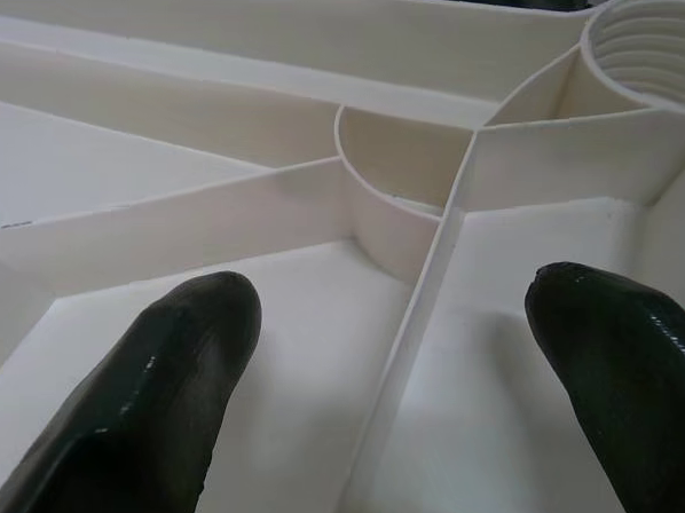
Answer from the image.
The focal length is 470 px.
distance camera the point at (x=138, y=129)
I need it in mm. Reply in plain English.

The depth is 204 millimetres.

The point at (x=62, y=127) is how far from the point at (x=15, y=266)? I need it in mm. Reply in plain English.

Looks like 96 millimetres.

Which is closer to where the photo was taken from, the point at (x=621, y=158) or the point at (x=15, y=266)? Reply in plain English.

Closer: the point at (x=621, y=158)

